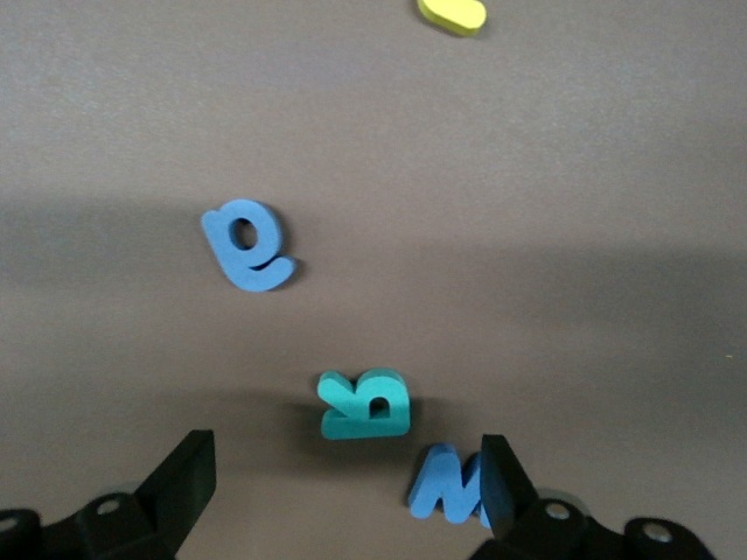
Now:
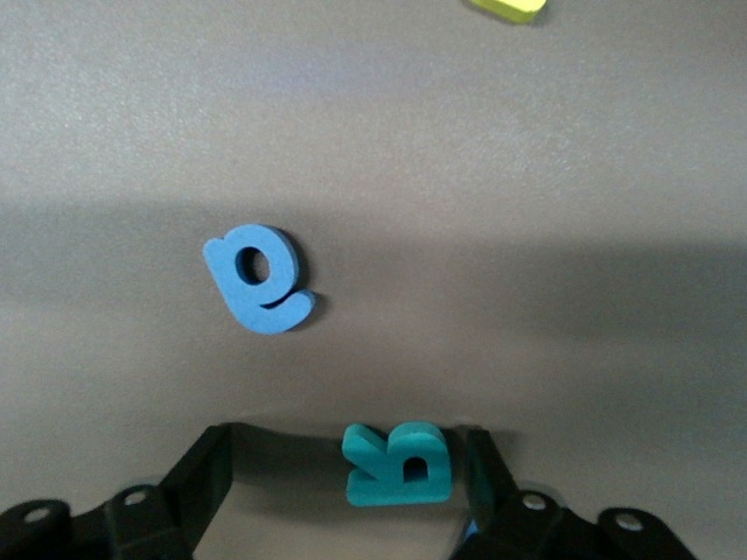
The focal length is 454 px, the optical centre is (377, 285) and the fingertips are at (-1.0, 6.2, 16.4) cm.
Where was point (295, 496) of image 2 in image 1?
[276, 434]
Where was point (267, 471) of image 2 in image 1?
[250, 415]
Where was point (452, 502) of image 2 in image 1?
[411, 436]
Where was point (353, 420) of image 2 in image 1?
[327, 367]
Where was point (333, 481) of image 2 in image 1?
[309, 420]
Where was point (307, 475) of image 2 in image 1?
[287, 415]
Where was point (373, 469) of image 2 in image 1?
[345, 408]
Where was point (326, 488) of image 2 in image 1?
[302, 427]
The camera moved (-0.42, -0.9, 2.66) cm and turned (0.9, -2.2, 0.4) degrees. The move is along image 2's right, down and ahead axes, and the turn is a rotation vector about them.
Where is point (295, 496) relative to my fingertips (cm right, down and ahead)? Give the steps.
Match in image 1: (276, 434)
Lens distortion: small
Corrected for the turn = (276, 434) rotated by (-0.9, 2.2, -0.4) degrees = (295, 441)
Parallax in y = 441 - 496 = -55 px
Pixels from centre = 441 - 285 = 156 px
Depth = (focal length * move down - pixels from centre * move ahead) / parallax = (454 * (-0.9) - 156 * 2.66) / (-55) = (-408.6 - 414.96) / (-55) = -823.56 / (-55) = 15.0 cm
Right of the camera = (x - centre x) * depth / focal length = (295 - 377) * 15.0 / 454 = -2.7 cm
Down from the camera = (y - centre y) * depth / focal length = (496 - 285) * 15.0 / 454 = 7.0 cm
From the fingertips = (right, down, depth) - fingertips = (-2.7, 7.0, 15.0) - (-1.0, 6.2, 16.4) = (-1.7, 0.8, -1.4) cm
Between the fingers? yes
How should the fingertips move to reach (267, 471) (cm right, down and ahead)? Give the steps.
Match in image 1: (250, 415)
Lens distortion: small
Corrected for the turn = (250, 415) rotated by (-0.9, 2.2, -0.4) degrees = (269, 422)
Parallax in y = 422 - 471 = -49 px
Pixels from centre = 422 - 285 = 137 px
Depth = (focal length * move down - pixels from centre * move ahead) / parallax = (454 * (-0.9) - 137 * 2.66) / (-49) = (-408.6 - 364.42) / (-49) = -773.02 / (-49) = 15.8 cm
Right of the camera = (x - centre x) * depth / focal length = (267 - 377) * 15.8 / 454 = -3.8 cm
Down from the camera = (y - centre y) * depth / focal length = (471 - 285) * 15.8 / 454 = 6.5 cm
From the fingertips = (right, down, depth) - fingertips = (-3.8, 6.5, 15.8) - (-1.0, 6.2, 16.4) = (-2.8, 0.3, -0.6) cm
Between the fingers? maybe
